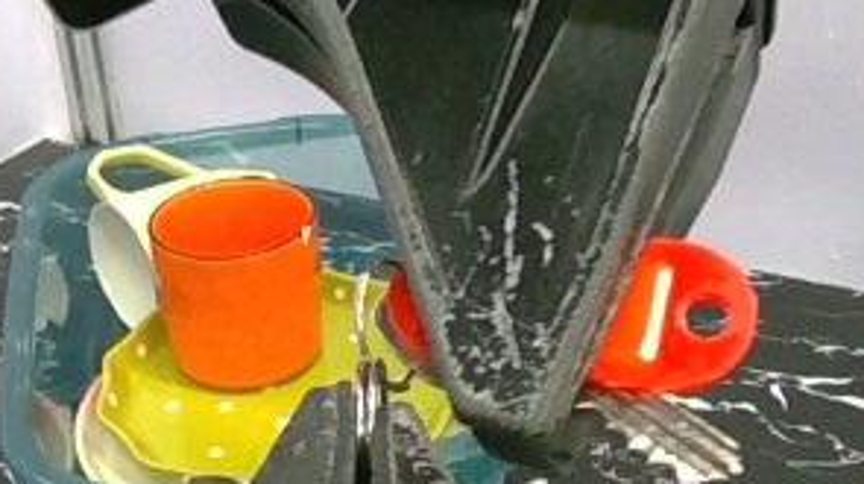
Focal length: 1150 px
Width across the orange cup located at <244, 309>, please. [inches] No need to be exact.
3 inches

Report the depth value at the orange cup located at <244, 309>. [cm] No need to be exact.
58 centimetres

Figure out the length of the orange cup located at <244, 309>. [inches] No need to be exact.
4 inches

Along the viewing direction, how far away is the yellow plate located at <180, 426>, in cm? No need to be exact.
58 centimetres

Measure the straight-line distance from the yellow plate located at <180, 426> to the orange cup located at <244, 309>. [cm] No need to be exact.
7 centimetres

